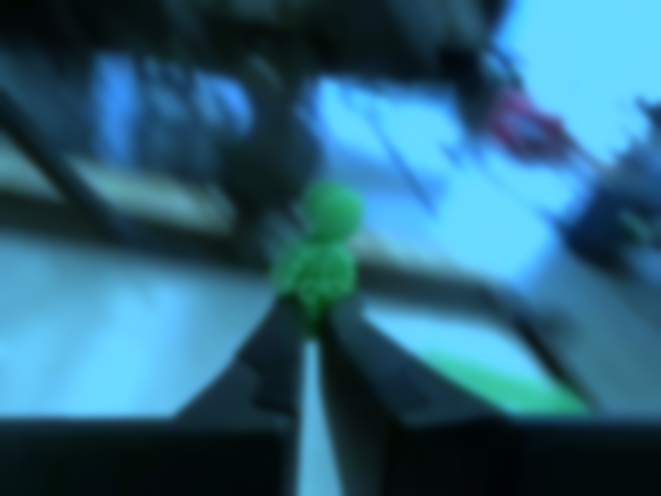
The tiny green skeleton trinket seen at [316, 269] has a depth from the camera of 10.8 cm.
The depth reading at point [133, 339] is 39.1 cm.
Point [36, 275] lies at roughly 41.1 cm from the camera.
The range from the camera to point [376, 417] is 6.8 cm.
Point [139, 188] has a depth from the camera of 59.1 cm.
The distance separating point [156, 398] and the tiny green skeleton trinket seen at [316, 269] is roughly 29.7 cm.
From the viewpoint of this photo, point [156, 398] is 35.0 cm away.
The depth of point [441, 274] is 66.8 cm.
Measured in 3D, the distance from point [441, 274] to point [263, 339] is 60.9 cm.
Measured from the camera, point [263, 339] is 8.1 cm away.
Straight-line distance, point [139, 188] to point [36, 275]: 20.9 cm.
